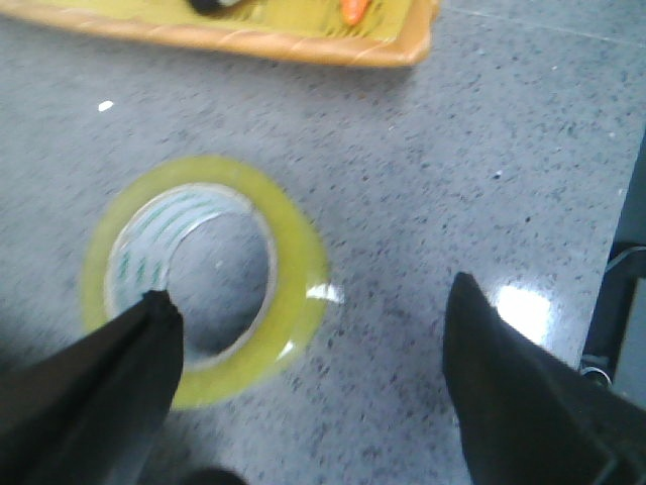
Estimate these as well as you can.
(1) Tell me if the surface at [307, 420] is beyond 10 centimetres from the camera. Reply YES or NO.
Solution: YES
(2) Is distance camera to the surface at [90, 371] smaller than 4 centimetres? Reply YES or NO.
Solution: NO
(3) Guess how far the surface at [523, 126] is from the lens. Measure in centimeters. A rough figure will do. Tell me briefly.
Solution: It's about 26 centimetres away.
